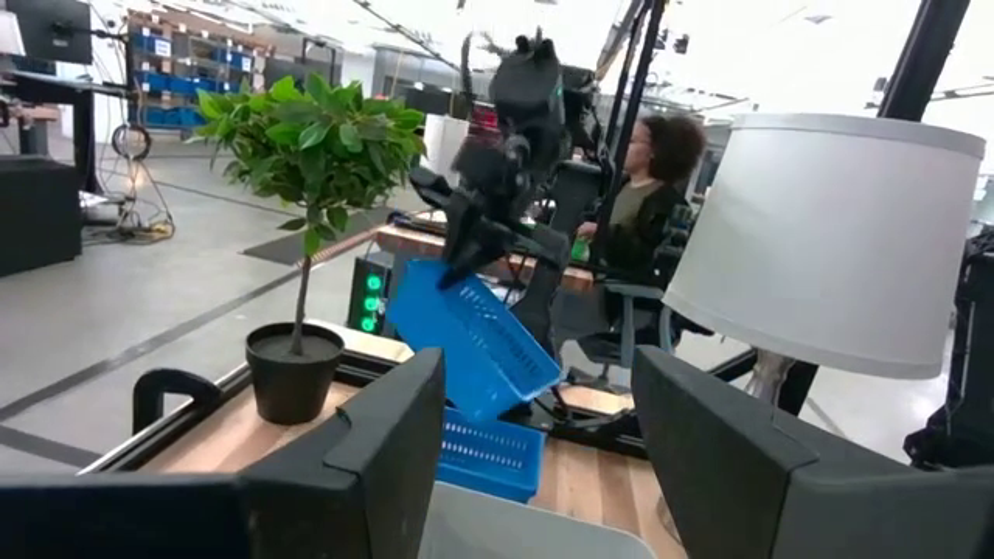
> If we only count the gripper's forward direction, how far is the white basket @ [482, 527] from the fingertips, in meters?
About 0.223m.
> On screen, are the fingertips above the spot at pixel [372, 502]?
Yes.
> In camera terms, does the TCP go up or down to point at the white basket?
Down.
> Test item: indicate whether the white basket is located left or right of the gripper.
Left.
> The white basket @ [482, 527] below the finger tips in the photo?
Yes.
